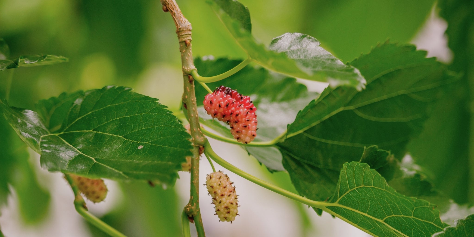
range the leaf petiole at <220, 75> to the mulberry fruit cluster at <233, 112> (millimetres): 16
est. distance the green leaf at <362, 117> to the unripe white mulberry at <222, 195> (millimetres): 77
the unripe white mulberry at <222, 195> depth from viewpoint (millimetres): 169
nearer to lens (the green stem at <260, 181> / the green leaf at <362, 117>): green stem
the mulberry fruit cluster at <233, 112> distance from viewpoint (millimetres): 165
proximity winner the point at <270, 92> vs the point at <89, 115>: point at <89, 115>
